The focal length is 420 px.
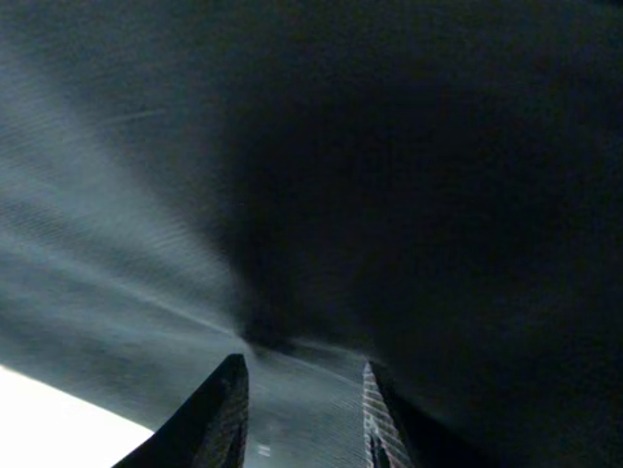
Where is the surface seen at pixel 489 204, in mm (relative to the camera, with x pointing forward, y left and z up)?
(71, -30, 5)

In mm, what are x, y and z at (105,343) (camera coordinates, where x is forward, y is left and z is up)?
(123, 61, -32)

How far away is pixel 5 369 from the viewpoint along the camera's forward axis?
14.8 cm

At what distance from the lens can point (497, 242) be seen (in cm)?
7.5

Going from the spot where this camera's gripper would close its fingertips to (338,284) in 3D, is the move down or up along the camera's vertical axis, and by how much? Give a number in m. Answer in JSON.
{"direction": "up", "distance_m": 0.024}

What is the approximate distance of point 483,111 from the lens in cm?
6.2

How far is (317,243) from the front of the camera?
0.278 ft

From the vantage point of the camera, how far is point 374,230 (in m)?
0.080

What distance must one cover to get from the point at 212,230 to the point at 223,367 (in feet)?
0.093

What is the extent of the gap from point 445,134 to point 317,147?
0.069 feet

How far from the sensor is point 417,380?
0.333ft

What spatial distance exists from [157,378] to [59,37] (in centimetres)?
9.7

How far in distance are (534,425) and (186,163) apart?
10.0 centimetres

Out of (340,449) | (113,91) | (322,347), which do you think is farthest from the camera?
(340,449)

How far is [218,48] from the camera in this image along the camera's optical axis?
66 millimetres

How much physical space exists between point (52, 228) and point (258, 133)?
0.060 meters

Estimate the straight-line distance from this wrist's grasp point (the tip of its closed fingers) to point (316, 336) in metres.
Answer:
0.012

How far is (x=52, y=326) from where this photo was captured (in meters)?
0.124

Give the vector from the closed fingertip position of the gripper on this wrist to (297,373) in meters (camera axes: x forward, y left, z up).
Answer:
(0.015, 0.002, -0.002)

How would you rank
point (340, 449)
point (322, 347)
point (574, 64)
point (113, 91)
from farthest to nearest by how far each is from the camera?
1. point (340, 449)
2. point (322, 347)
3. point (113, 91)
4. point (574, 64)

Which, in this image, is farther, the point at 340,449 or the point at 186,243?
the point at 340,449

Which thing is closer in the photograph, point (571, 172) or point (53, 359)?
point (571, 172)

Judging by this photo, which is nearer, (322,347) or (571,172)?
(571,172)

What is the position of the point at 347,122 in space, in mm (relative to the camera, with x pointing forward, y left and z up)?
(69, -6, 18)

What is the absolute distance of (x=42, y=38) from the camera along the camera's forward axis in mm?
70

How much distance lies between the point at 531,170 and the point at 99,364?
13.1cm

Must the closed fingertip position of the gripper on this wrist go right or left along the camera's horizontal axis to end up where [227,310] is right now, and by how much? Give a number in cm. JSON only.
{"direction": "left", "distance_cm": 1.9}
